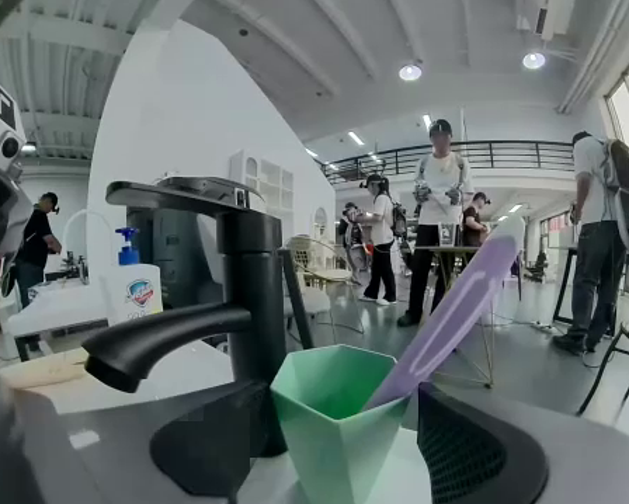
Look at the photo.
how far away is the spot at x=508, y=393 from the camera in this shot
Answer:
About 1.9 ft.
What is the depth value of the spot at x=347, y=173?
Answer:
Estimated at 22.1 ft.
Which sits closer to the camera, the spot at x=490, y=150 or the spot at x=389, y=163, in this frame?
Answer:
The spot at x=490, y=150 is the nearer one.
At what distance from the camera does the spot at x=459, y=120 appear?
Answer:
Approximately 16.1 ft.
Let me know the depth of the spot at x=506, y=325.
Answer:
4.3 ft from the camera.
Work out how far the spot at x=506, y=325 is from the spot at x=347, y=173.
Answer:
Estimated: 20.7 ft.
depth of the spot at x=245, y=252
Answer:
Somewhere near 0.4 ft.
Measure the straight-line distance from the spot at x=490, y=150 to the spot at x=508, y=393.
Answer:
Roughly 18.8 ft.
